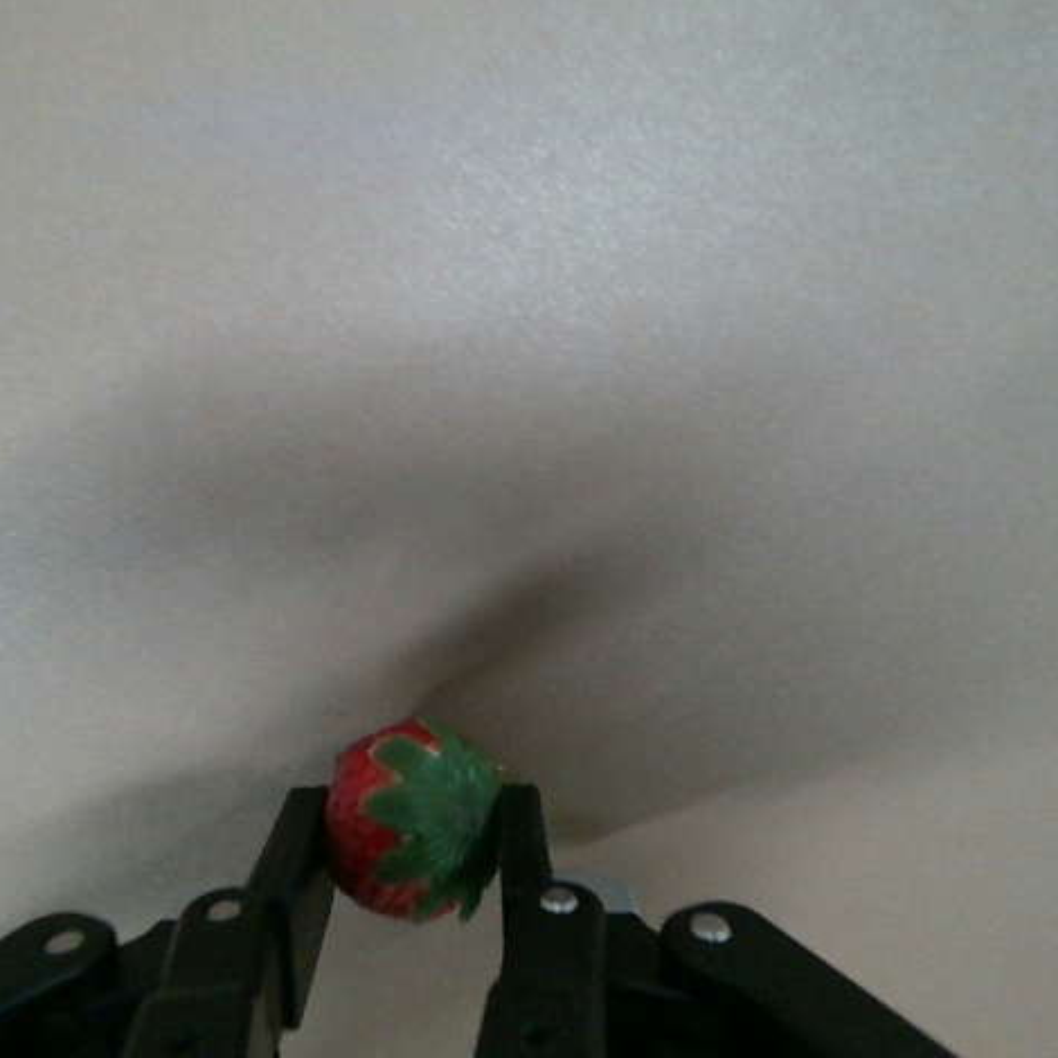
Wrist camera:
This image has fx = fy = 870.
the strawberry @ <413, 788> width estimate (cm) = 2.7
